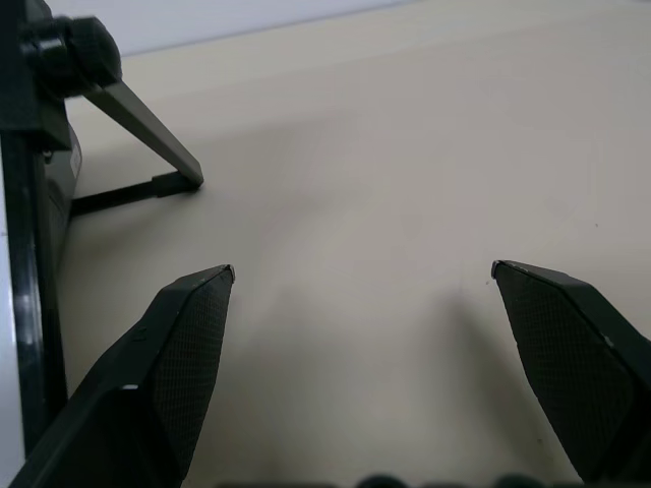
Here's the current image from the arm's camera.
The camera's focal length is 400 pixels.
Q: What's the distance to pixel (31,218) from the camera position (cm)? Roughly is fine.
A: About 7 cm.
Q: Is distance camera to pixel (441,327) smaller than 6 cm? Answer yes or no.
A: No.
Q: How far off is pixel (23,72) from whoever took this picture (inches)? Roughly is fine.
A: About 3 in.
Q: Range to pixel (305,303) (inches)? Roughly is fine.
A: About 5 in.
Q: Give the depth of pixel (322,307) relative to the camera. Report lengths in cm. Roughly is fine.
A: About 12 cm.
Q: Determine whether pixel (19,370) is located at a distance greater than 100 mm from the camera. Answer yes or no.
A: No.
